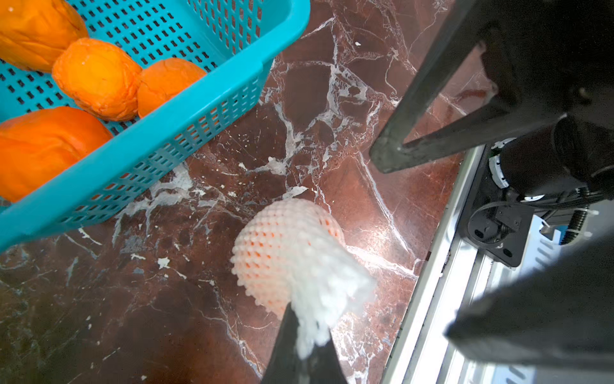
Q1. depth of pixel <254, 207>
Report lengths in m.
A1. 0.213 m.

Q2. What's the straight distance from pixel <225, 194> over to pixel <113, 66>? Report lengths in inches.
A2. 4.9 in.

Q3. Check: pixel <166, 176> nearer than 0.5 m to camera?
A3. Yes.

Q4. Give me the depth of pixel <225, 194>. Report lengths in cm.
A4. 21.2 cm.

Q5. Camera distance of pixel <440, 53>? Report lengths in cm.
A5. 8.0 cm.

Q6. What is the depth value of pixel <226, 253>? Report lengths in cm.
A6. 20.0 cm.

